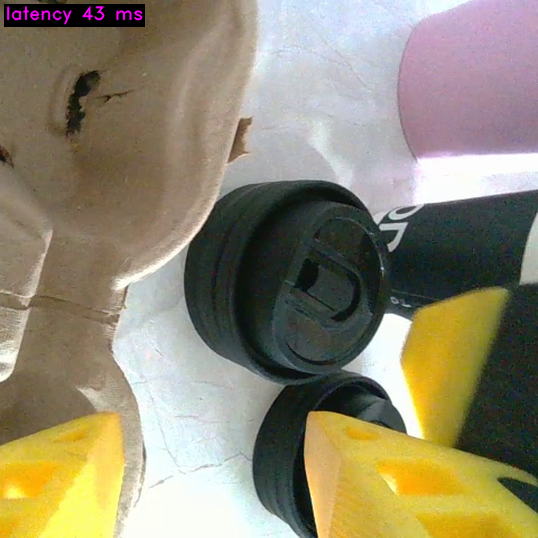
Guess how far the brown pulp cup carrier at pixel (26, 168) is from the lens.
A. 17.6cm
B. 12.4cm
B
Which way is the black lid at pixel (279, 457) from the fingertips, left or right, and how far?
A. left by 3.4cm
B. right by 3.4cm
B
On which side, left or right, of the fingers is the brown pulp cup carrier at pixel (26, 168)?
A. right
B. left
B
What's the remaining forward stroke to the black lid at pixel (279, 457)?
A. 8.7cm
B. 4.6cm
A
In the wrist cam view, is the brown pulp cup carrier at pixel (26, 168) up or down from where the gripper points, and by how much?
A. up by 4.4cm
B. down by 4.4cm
A
